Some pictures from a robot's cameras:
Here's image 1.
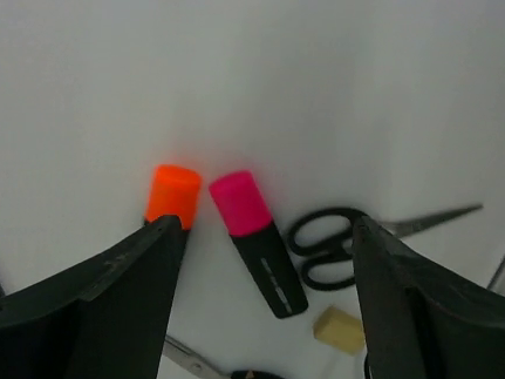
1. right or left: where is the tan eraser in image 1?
right
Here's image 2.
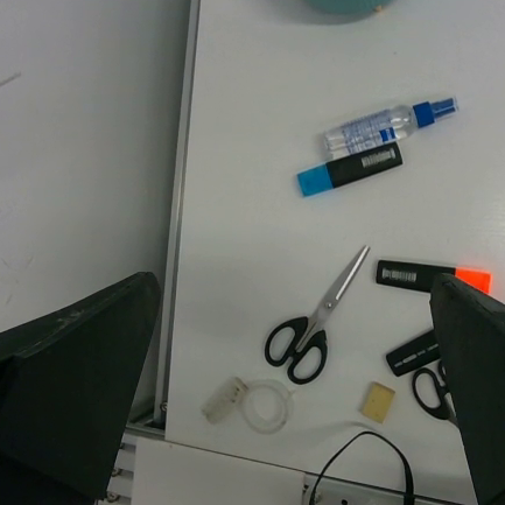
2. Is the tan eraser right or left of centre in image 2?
right
